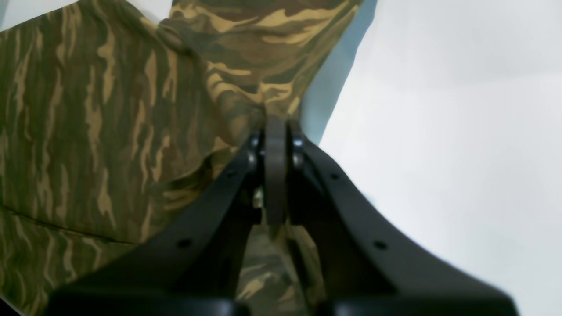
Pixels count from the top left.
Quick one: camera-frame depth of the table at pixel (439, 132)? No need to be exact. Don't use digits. eighteen centimetres
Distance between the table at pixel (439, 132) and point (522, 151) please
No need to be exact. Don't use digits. six centimetres
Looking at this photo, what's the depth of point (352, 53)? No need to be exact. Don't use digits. eighteen centimetres
